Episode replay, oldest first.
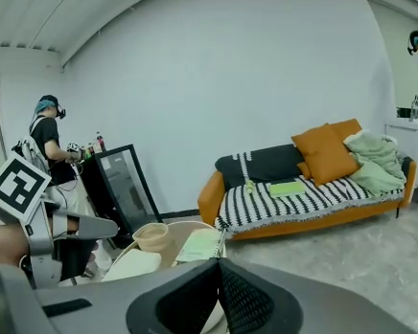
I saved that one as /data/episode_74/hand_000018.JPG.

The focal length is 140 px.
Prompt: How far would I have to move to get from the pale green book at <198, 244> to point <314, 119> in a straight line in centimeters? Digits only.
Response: 143.1

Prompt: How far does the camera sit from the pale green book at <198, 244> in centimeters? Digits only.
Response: 55.7

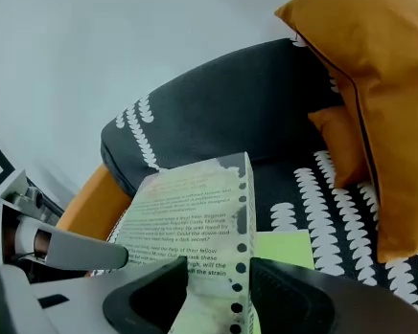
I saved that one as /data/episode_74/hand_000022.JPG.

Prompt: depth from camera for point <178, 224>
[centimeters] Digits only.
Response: 11.6

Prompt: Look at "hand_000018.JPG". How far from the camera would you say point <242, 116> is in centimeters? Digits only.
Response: 130.8

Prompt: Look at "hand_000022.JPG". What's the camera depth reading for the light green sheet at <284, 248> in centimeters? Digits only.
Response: 17.0

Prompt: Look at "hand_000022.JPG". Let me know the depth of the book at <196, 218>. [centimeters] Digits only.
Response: 11.3

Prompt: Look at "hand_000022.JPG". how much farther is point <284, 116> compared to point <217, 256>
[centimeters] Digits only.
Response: 23.9

